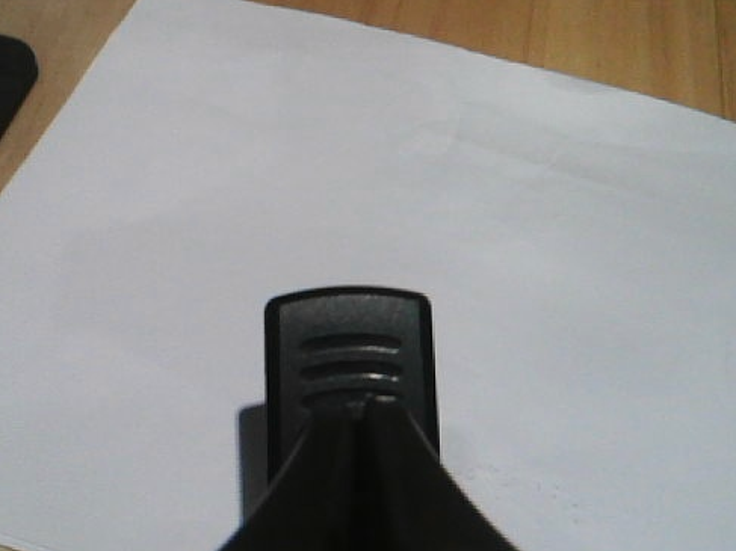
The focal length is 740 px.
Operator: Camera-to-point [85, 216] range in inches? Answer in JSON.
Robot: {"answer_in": 10.3}
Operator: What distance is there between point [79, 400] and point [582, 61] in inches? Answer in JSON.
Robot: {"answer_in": 9.3}
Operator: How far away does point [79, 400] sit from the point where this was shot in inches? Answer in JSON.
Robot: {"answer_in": 9.0}
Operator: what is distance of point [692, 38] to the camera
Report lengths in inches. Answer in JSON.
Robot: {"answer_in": 12.7}
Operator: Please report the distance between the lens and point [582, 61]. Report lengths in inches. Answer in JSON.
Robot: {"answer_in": 12.3}
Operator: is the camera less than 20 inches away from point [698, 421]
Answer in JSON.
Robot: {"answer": true}
